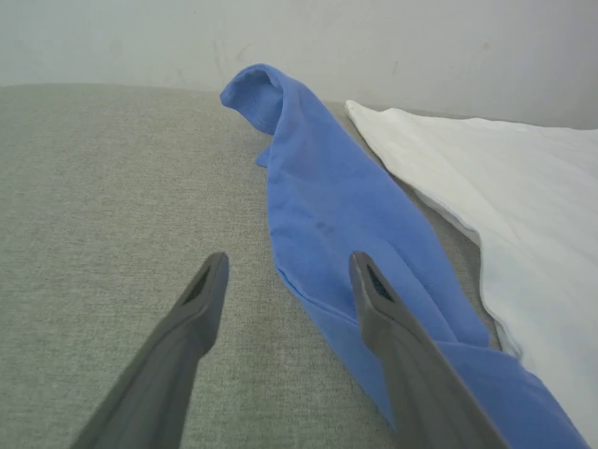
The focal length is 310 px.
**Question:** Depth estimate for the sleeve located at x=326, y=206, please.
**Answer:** About 17.3cm

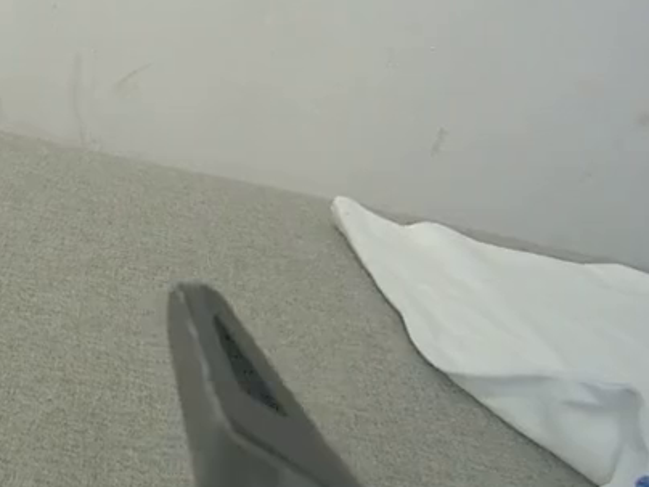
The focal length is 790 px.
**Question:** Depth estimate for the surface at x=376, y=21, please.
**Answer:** About 57.1cm

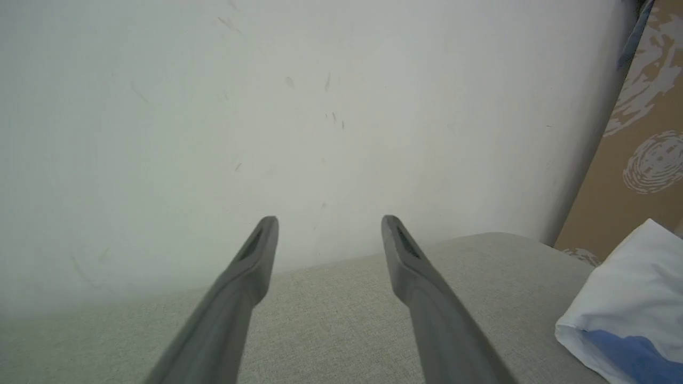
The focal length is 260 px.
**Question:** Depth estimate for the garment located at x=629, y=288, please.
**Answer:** About 23.0cm

